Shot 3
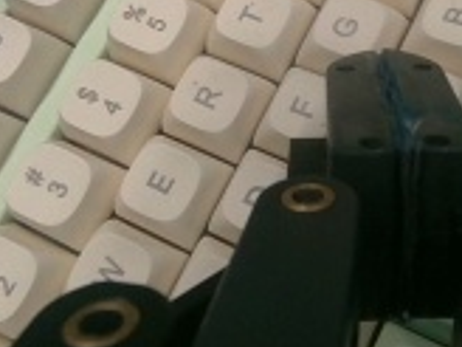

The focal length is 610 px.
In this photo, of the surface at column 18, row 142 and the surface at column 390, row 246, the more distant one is the surface at column 18, row 142.
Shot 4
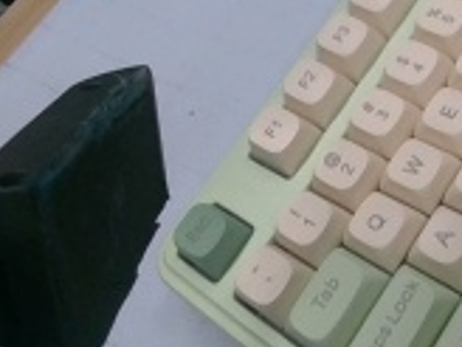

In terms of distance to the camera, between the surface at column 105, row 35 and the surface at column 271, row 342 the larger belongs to the surface at column 105, row 35.
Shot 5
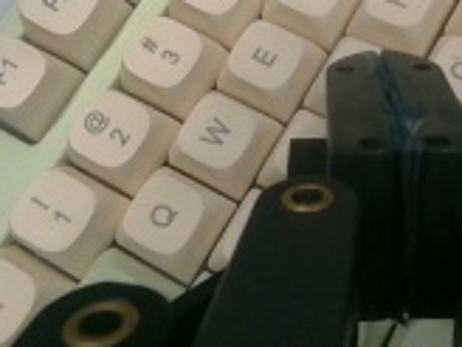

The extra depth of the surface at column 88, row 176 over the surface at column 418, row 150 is 2.1 inches.
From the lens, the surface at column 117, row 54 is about 5.5 inches away.
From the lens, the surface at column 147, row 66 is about 5.1 inches away.
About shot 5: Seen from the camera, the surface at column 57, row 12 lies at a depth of 5.4 inches.
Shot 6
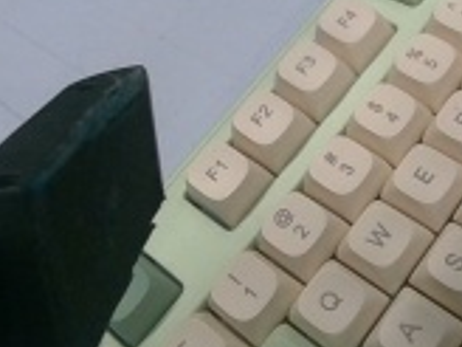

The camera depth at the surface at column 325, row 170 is 6.0 inches.
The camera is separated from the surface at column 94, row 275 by 3.5 inches.
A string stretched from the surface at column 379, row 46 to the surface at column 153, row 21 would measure 5.1 inches.
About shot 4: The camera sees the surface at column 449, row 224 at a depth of 5.9 inches.
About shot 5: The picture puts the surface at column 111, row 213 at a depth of 5.0 inches.
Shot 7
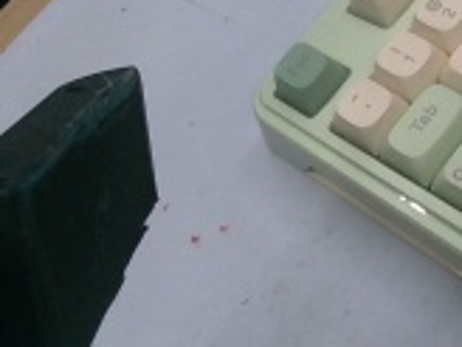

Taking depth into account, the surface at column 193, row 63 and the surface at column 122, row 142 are 7.6 inches apart.
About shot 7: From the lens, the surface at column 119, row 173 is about 3.8 inches away.
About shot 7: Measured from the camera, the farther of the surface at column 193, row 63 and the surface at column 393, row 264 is the surface at column 193, row 63.
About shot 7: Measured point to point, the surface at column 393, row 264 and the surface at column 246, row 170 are 2.9 inches apart.
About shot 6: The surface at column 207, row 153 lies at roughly 6.6 inches from the camera.
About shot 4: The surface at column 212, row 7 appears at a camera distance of 12.2 inches.
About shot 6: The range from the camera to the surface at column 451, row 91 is 6.1 inches.
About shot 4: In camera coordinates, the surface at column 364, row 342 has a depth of 5.8 inches.
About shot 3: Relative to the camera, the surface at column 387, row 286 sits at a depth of 3.4 inches.
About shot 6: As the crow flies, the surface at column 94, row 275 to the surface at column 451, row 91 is 4.2 inches.
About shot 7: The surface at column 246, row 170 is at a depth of 9.2 inches.
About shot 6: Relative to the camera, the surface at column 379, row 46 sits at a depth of 6.7 inches.
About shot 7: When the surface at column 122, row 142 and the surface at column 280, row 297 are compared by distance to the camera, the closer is the surface at column 122, row 142.
